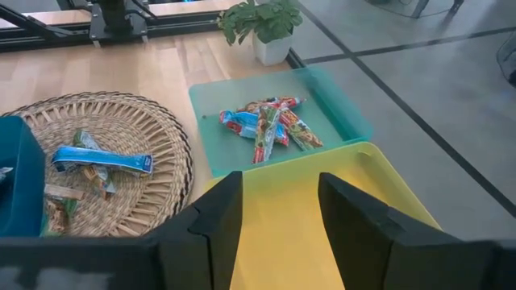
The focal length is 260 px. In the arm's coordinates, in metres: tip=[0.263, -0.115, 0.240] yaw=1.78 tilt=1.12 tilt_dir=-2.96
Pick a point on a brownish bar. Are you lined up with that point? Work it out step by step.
Brownish bar: at (56, 205)
Spot straight below the gripper: below the image
Gap right in the image ≈ -0.252 m
Gap up in the image ≈ 0.105 m
Image right, in the arm's axes = (cos(yaw), sin(yaw)) = (cos(1.78), sin(1.78)) = (-0.208, 0.978)
Image up, in the arm's axes = (-sin(yaw), cos(yaw)) = (-0.978, -0.208)
Move = gap right · image right + gap up · image up = -0.252 · (-0.208, 0.978) + 0.105 · (-0.978, -0.208) = (-0.050, -0.268) m
New position = tip + move = (0.263, -0.115) + (-0.050, -0.268) = (0.213, -0.383) m
Distance to move = √((-0.050)² + (-0.268)²) = 0.273 m
Lined up (within 0.02 m)? 0.273 ≥ 0.02, so no
